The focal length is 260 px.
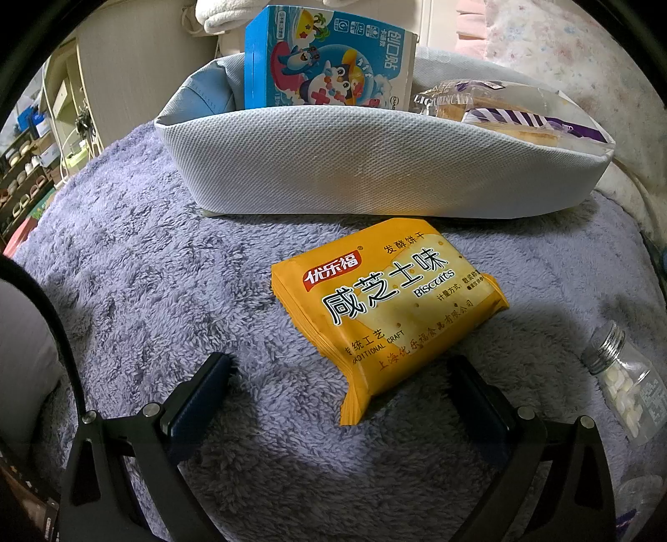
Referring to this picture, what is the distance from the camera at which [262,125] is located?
0.268 feet

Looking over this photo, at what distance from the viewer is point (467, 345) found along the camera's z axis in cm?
11.0

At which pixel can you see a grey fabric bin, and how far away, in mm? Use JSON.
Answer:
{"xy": [354, 167], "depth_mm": 101}

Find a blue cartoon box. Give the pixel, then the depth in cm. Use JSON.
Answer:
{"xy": [329, 63], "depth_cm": 11.5}

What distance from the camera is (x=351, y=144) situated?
8.9 cm

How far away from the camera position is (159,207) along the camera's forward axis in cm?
17.4

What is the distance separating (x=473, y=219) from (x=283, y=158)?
5.17 inches

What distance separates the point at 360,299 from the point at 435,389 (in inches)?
2.04

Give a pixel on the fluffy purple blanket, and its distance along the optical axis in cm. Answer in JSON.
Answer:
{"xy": [167, 271], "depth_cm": 13.6}

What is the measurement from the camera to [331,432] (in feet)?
0.296

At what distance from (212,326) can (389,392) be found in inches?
3.52

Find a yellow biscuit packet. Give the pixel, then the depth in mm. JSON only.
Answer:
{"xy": [388, 309], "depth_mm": 102}

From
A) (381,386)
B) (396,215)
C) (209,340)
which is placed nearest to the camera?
(381,386)

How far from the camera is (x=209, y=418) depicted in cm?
8.2

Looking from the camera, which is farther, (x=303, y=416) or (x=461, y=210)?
(x=461, y=210)

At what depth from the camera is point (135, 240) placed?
0.153m

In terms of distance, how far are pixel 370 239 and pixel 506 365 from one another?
0.094m

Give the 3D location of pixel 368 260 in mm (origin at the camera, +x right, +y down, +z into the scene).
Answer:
(13, -10, 116)

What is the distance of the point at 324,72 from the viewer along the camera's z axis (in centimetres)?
11.9

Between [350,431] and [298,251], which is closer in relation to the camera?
[350,431]

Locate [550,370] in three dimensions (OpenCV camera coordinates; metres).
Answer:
(0.115, 0.048, 0.097)
